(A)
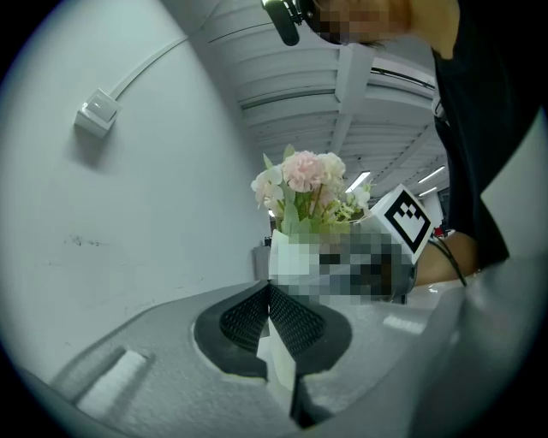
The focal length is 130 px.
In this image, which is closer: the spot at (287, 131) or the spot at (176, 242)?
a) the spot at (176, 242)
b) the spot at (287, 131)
a
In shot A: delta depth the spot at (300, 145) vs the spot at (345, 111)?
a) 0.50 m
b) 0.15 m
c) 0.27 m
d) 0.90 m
d
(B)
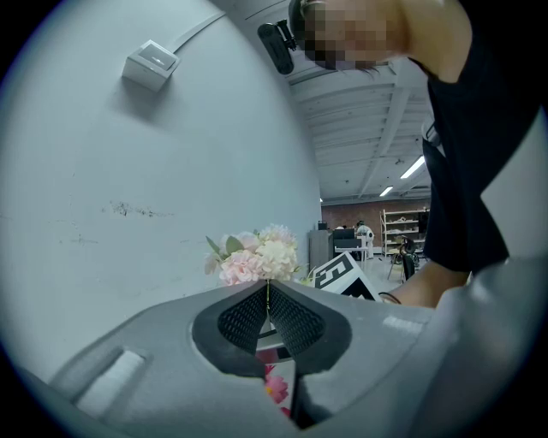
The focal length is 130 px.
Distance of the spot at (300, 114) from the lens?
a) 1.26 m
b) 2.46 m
a
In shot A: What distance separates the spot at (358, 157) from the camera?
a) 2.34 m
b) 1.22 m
a
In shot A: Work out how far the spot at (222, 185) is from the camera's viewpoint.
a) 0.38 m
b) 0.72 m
b
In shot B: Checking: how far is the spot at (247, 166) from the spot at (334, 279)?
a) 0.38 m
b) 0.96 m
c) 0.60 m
a
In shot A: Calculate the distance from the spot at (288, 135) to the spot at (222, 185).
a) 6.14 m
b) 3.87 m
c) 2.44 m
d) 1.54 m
d
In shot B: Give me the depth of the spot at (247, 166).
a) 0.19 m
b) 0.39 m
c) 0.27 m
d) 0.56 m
b
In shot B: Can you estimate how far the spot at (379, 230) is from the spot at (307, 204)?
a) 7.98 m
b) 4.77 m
b
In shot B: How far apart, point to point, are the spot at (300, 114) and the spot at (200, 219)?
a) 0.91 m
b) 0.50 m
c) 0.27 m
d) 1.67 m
d
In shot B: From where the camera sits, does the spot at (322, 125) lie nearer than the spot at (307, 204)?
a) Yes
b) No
b
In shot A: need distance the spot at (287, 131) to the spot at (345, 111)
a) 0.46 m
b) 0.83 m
b
